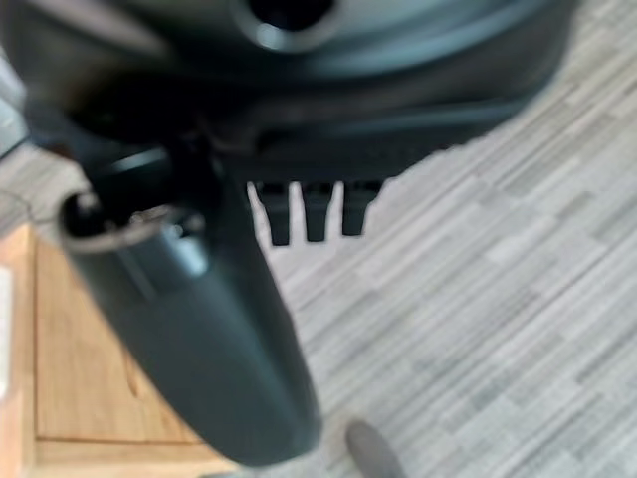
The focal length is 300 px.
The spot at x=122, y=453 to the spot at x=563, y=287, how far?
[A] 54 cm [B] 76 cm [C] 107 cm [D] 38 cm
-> B
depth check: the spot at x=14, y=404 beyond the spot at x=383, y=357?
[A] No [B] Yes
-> A
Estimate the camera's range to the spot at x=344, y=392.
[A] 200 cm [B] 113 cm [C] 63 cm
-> C
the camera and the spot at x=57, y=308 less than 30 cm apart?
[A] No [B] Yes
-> A
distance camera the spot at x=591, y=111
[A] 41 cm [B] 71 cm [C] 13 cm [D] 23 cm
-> B
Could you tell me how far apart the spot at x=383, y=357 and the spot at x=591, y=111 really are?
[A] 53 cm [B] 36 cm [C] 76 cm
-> C
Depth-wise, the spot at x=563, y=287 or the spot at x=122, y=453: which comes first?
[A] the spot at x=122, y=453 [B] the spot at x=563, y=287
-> A
